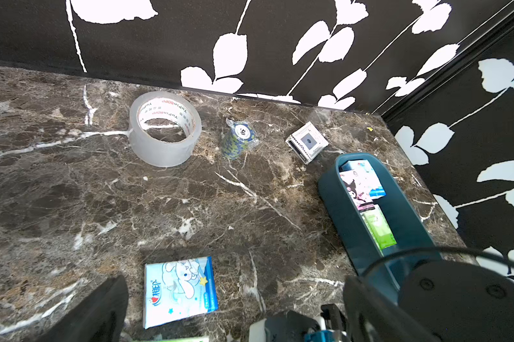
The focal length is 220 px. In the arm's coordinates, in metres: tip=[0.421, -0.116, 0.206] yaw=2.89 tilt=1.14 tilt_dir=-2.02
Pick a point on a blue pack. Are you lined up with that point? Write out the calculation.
Blue pack: pixel (180, 291)
Going straight down, the gripper lands at: (174, 313)
Error right in the picture ≈ 0.003 m
Error up in the picture ≈ 0.018 m
Picture right, in the arm's axes = (cos(yaw), sin(yaw)) = (cos(2.89), sin(2.89)) = (-0.969, 0.249)
Picture up, in the arm's axes = (-sin(yaw), cos(yaw)) = (-0.249, -0.969)
Move = error right * picture right + error up * picture up = 0.003 * (-0.969, 0.249) + 0.018 * (-0.249, -0.969) = (-0.007, -0.017) m
New position = tip + move = (0.421, -0.116) + (-0.007, -0.017) = (0.414, -0.133) m
Length of the move = sqrt((-0.007)^2 + (-0.017)^2) = 0.018 m
Lined up (within 0.02 m)? 0.018 < 0.02, so yes
